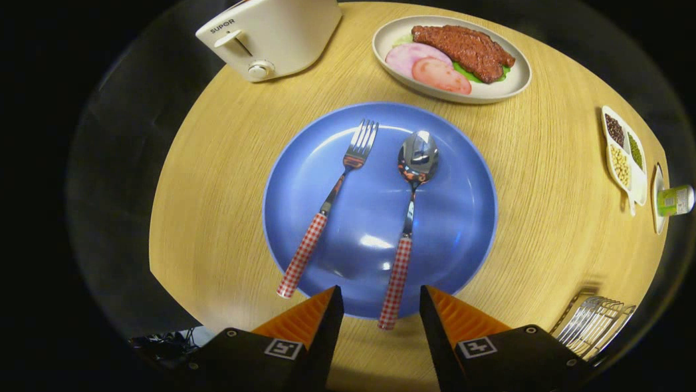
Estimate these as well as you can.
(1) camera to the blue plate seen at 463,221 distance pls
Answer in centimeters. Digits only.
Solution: 17.3
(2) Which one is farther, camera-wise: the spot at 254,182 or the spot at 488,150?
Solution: spot at 254,182
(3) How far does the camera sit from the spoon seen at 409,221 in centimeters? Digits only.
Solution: 18.7
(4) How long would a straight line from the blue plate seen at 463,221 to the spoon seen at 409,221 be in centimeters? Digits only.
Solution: 4.9
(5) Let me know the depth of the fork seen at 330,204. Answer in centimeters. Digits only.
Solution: 19.2
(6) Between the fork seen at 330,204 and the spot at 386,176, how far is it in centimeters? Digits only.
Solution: 6.0
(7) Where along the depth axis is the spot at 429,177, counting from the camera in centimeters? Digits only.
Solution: 17.5
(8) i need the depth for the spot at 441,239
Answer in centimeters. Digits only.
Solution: 17.8
